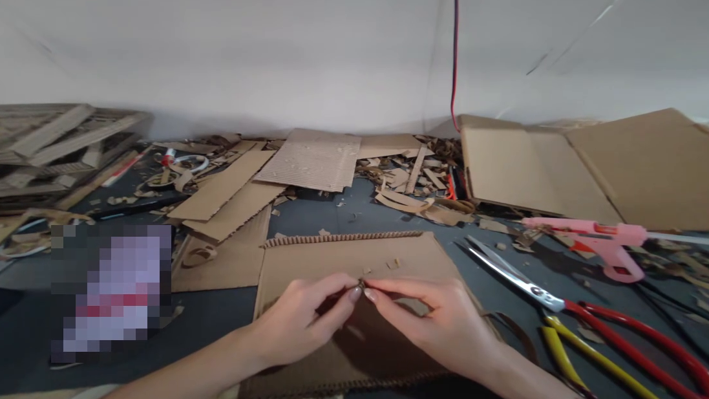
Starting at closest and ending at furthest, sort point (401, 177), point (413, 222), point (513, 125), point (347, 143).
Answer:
point (413, 222), point (401, 177), point (347, 143), point (513, 125)

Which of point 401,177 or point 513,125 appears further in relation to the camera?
point 513,125

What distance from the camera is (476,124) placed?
20.16 inches

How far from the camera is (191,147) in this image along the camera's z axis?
0.452 m

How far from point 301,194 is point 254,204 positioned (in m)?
0.092

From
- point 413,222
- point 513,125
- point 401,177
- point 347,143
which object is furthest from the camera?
point 513,125

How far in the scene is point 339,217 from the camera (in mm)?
350

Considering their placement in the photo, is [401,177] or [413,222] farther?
[401,177]

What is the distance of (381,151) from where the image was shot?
0.494 meters

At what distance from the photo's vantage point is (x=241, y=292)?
24.5cm

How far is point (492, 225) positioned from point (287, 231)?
334 millimetres

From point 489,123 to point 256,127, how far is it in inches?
23.47

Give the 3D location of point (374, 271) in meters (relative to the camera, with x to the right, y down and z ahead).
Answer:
(0.024, 0.121, 0.277)

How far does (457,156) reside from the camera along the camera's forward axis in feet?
1.664

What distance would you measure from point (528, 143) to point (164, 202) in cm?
75.5

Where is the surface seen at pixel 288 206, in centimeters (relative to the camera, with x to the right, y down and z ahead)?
(-11.9, 1.7, 35.8)

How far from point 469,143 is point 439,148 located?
103mm

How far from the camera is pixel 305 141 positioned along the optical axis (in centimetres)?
46.8

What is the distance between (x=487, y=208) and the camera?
40.8 cm

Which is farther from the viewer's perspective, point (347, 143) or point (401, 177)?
point (347, 143)

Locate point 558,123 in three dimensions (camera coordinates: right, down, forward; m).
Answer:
(0.556, -0.280, 0.608)

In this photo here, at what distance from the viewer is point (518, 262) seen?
32.4cm

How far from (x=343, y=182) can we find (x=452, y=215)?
19.5 cm
